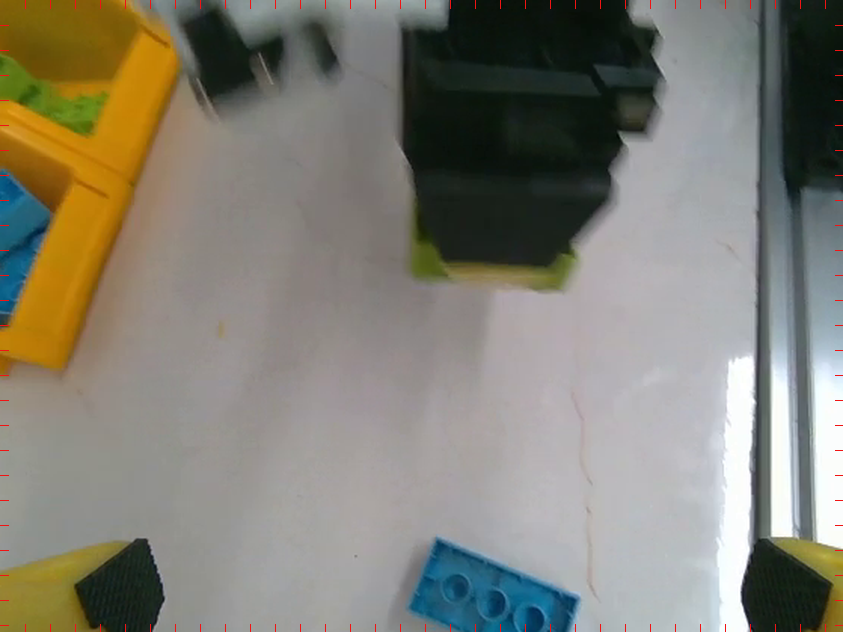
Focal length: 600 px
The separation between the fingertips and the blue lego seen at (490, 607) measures 165 millimeters.
